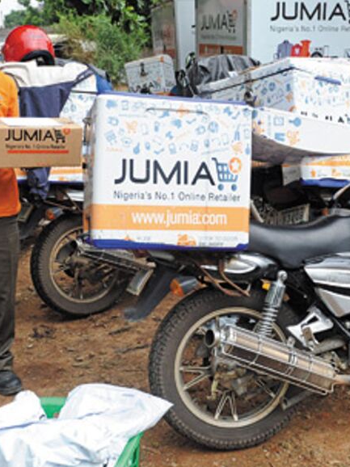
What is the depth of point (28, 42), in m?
5.242
